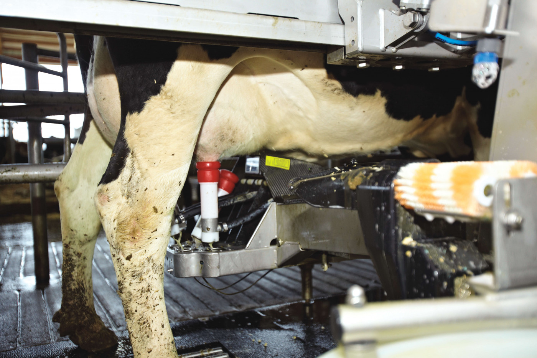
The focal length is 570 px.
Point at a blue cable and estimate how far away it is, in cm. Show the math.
Location: (454, 40)
Edges: (434, 36), (476, 44)
Apparent span = √((476 - 434)² + (44 - 36)²) = 43 px
Real span ≈ 8.4 cm
Distance from the camera = focal length × real span / apparent span = 570 × 8.4 / 43 = 111.3 cm
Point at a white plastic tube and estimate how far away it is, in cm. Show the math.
Location: (209, 199)
Edges: (208, 162), (210, 241)
Apparent span = √((210 - 208)² + (241 - 162)²) = 79 px
Real span ≈ 19.8 cm
Distance from the camera = focal length × real span / apparent span = 570 × 19.8 / 79 = 142.9 cm
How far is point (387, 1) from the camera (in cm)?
115.0
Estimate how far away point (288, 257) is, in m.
1.387
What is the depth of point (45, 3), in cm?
94.5
